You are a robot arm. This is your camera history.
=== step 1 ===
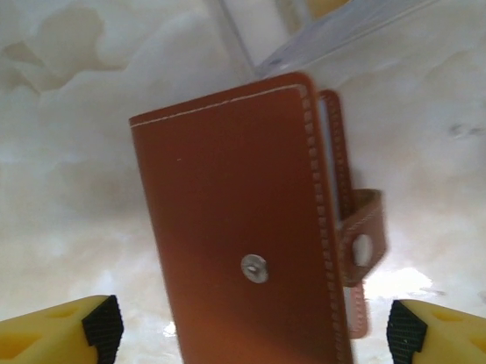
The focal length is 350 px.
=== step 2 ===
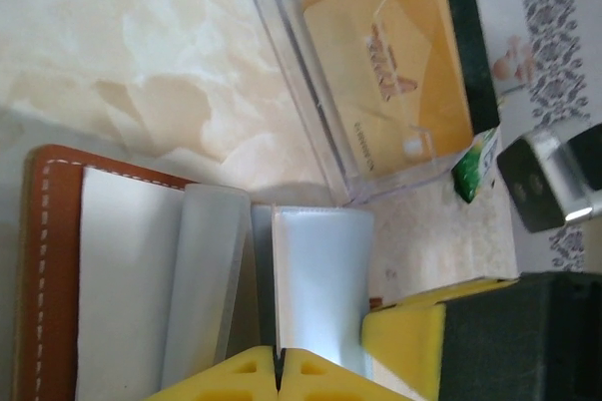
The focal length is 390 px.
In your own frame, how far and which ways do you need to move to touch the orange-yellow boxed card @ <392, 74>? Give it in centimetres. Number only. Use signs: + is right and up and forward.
[+5.1, +5.6, +12.0]

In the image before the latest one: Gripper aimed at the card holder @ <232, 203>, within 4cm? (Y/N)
Y

